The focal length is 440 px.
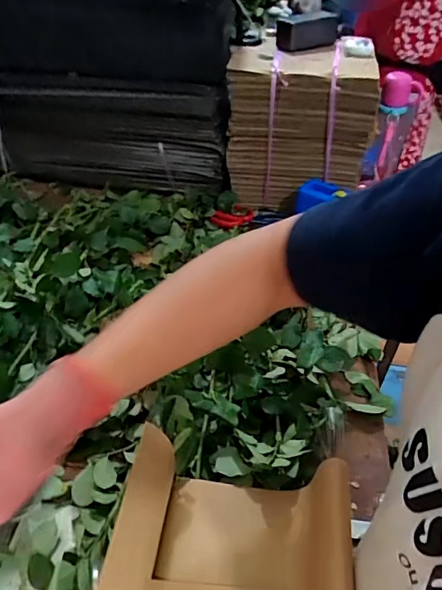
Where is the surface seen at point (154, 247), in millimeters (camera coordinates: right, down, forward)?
(-138, -97, 951)

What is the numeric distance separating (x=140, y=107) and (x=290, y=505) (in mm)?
833

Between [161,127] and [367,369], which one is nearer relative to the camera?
[367,369]

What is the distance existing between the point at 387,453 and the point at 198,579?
32.9cm

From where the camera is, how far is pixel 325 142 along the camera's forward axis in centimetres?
95.4

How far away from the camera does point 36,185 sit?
119.3cm

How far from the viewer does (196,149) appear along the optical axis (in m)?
1.023

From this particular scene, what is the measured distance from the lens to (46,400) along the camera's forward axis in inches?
11.52

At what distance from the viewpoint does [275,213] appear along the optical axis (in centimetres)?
106.4

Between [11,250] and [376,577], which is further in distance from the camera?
[11,250]

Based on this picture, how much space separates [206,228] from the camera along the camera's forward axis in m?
0.997

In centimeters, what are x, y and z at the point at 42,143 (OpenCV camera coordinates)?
(-40.1, -33.7, 106.7)

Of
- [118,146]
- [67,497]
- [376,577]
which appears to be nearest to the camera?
[376,577]

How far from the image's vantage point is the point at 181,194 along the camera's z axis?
1104mm

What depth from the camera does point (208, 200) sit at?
1.078 m

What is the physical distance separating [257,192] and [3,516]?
903 millimetres

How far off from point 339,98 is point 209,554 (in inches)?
31.81

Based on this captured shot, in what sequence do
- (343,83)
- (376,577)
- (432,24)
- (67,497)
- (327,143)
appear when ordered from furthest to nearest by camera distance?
(432,24) → (327,143) → (343,83) → (67,497) → (376,577)

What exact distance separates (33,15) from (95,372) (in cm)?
94.0

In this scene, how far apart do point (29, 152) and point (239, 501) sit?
964 mm

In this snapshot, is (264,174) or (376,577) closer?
(376,577)

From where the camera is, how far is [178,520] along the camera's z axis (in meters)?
0.420

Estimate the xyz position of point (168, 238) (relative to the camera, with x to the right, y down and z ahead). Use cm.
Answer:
(-10.7, -11.4, 94.7)
